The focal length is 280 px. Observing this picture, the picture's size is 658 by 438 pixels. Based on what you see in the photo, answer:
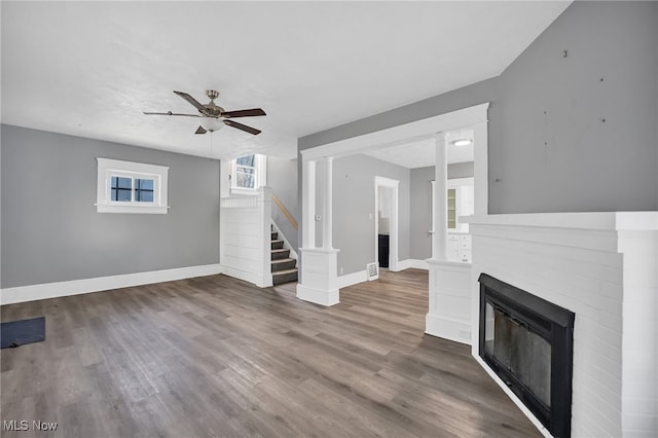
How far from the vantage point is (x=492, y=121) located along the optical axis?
2.61 m

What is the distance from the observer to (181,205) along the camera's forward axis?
588cm

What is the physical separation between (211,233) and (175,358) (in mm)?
4071

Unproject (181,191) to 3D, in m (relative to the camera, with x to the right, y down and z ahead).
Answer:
(-3.15, -0.58, 5.88)

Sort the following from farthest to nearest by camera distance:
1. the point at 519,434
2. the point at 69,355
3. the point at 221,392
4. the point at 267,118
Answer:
the point at 267,118, the point at 69,355, the point at 221,392, the point at 519,434

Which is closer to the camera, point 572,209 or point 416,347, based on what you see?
point 572,209

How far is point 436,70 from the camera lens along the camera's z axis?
99.6 inches

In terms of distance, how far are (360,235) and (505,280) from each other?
3.70 meters

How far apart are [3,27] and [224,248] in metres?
4.88

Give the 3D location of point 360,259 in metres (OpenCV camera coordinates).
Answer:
(0.65, 0.84, 5.66)

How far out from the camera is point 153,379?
2.23 metres

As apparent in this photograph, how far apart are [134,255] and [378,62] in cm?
543

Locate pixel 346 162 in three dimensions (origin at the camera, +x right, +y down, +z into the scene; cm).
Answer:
(35, -109, 537)

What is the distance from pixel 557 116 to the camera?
1877 millimetres

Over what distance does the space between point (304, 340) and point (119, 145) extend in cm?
497

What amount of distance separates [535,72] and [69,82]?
4.24 meters

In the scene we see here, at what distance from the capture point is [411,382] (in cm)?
218

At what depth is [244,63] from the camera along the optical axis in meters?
2.41

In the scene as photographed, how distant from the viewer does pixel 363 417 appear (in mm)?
1793

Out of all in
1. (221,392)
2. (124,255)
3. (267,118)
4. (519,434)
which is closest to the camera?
(519,434)

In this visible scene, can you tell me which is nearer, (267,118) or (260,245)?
(267,118)

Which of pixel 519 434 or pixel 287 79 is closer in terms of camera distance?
pixel 519 434

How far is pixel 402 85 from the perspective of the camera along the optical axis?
2822 millimetres
